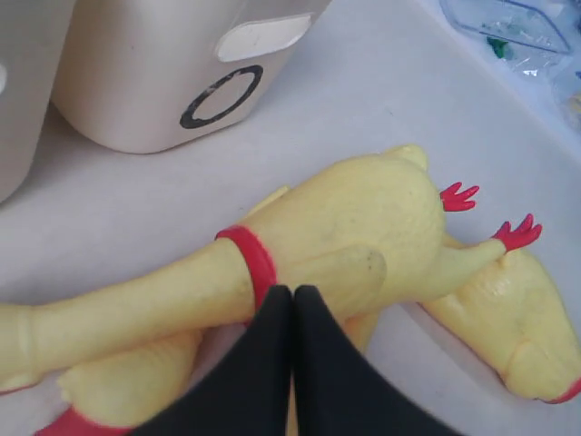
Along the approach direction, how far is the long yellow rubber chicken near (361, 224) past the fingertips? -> 3.6 in
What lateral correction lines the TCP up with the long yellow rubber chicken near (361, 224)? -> 1.3 in to the right
